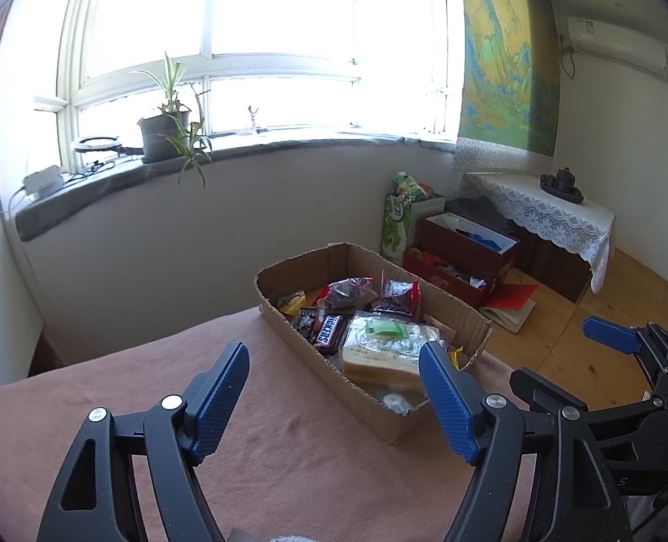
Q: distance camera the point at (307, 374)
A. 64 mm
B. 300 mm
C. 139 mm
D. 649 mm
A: B.
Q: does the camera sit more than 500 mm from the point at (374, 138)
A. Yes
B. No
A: A.
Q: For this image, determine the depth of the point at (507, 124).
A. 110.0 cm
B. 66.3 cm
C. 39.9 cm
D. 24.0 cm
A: A.
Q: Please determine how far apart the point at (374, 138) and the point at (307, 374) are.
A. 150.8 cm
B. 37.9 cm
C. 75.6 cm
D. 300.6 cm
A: C.
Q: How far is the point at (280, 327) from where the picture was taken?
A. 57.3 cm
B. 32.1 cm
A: B.
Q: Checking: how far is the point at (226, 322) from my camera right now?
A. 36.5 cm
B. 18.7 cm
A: A.
